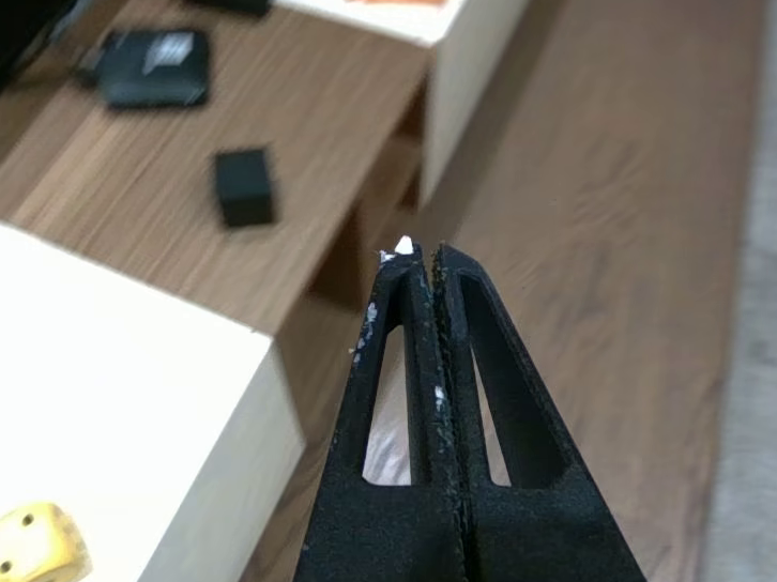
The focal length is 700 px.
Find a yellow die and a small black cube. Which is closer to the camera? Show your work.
Yellow die: pixel (36, 553), depth: about 43.9 cm
Small black cube: pixel (243, 188), depth: about 54.3 cm
Comparison: 43.9 < 54.3
Closer to the camera: yellow die
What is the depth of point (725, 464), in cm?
89.0
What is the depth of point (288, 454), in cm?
72.2
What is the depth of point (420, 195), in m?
0.889
